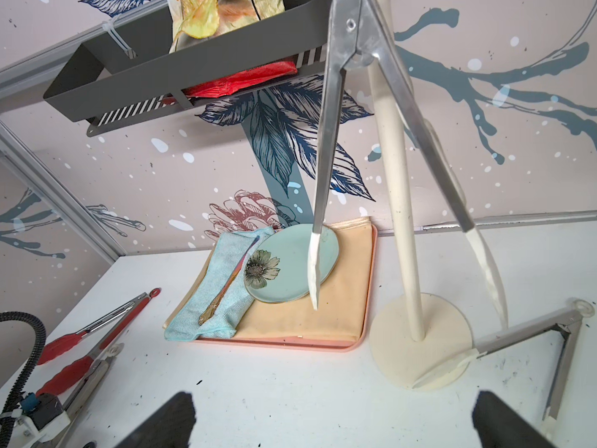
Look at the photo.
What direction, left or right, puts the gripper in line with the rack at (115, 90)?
left

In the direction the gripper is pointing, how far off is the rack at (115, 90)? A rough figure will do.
about 13 inches

